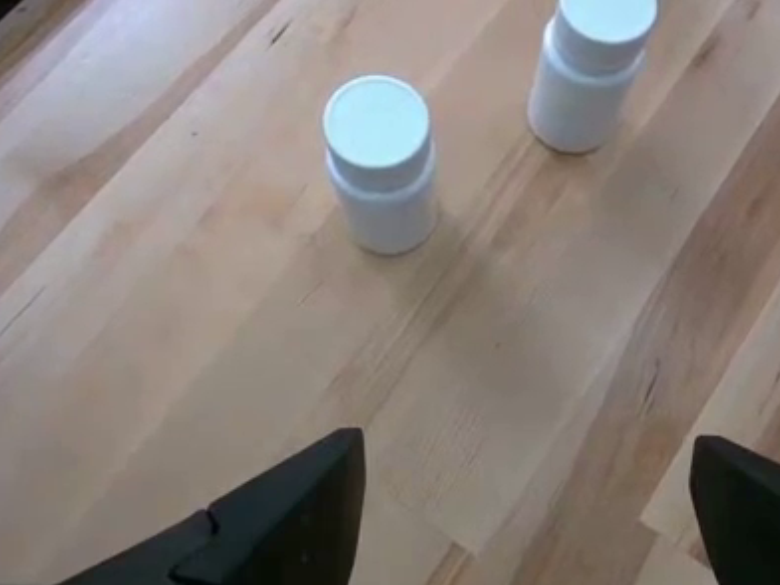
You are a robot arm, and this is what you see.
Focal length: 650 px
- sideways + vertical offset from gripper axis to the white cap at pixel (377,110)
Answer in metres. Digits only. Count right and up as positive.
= [-0.045, 0.059]
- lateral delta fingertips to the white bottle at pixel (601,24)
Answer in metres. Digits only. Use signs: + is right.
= 0.032
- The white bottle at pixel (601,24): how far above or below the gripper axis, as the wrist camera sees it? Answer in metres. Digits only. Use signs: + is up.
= 0.088
